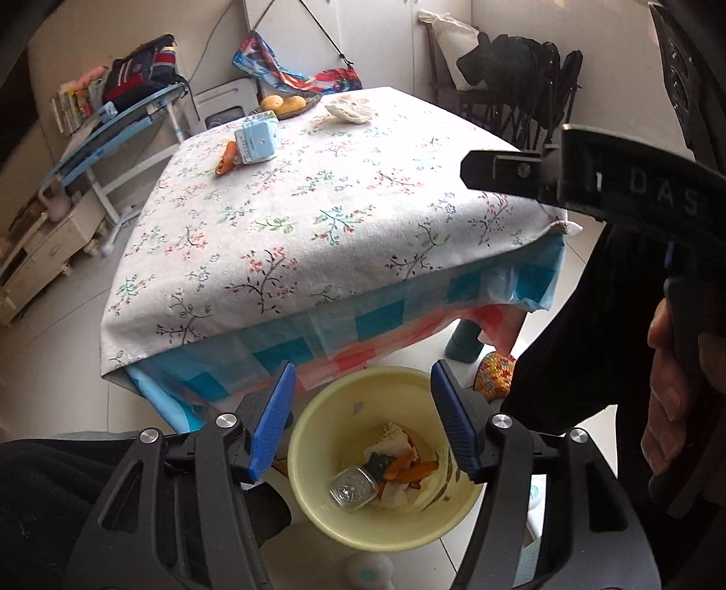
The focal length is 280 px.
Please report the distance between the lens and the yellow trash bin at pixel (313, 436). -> 30.5 cm
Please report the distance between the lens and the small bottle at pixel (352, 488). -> 30.9 cm
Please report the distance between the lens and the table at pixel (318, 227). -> 20.7 cm
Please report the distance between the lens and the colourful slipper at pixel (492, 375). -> 47.9 cm
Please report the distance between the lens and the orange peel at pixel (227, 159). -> 29.8 cm
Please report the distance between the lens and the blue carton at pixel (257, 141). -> 27.6 cm
